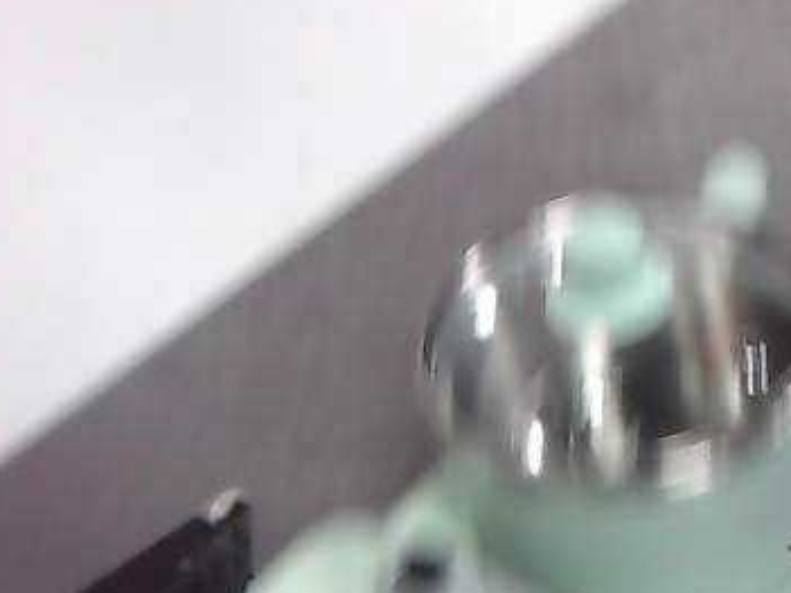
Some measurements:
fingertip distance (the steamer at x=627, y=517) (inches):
9
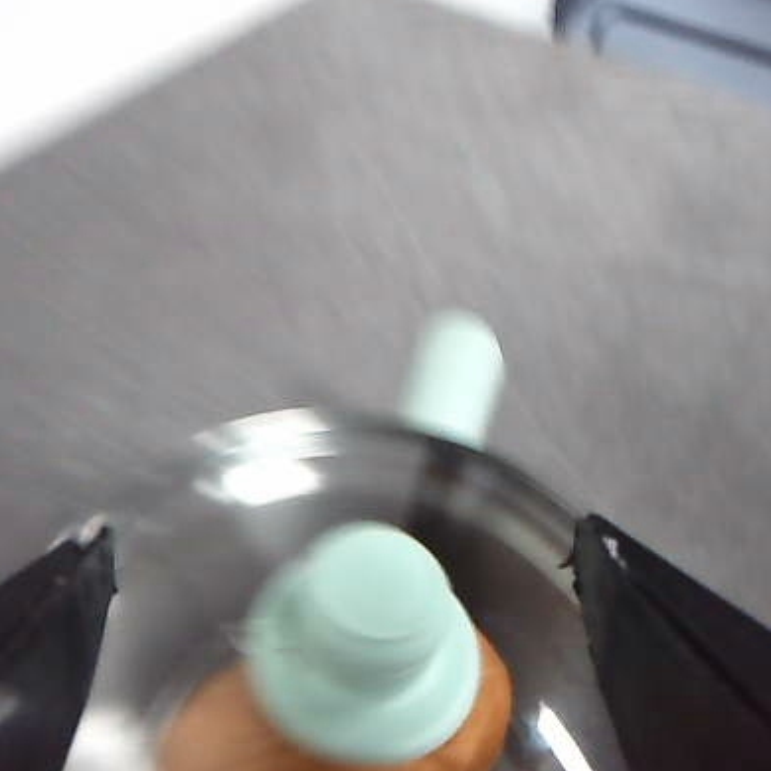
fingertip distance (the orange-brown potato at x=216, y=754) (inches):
4
